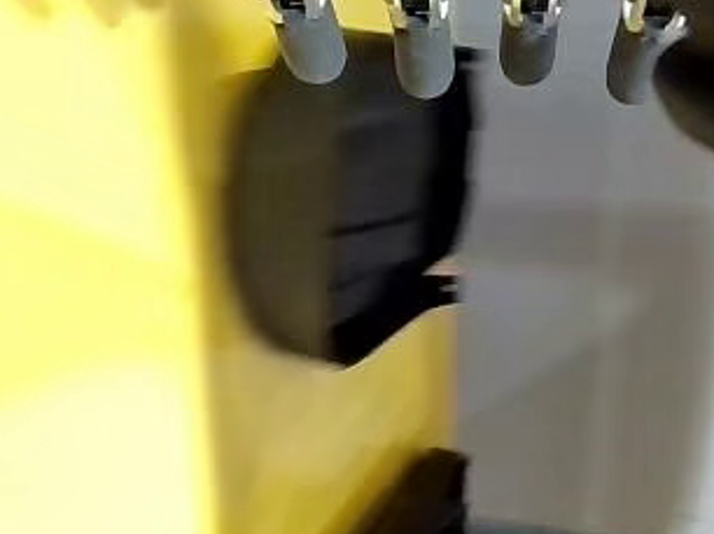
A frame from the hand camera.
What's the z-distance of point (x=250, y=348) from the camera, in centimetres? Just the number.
32.1

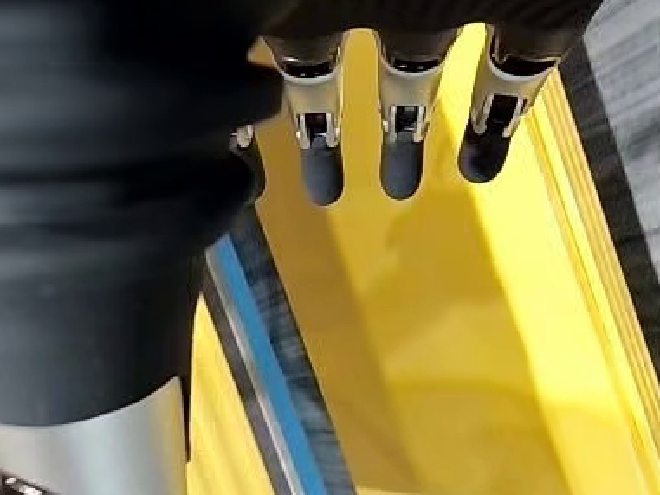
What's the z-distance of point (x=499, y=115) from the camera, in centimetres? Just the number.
14.3

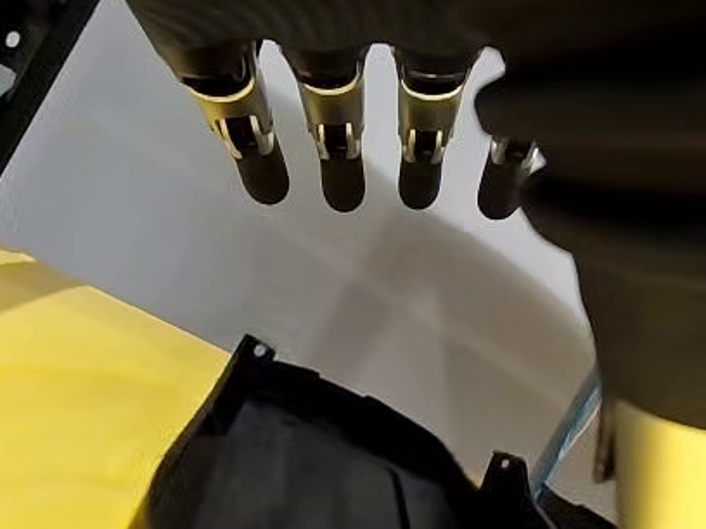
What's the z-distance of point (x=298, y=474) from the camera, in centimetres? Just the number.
21.2

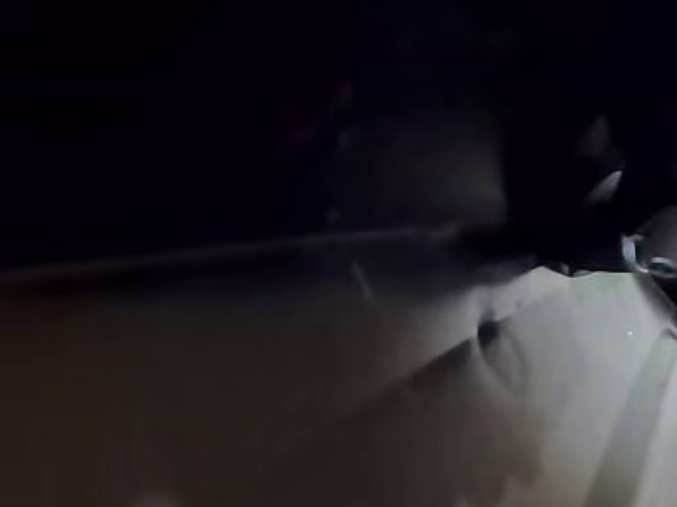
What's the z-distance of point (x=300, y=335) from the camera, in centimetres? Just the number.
6.7

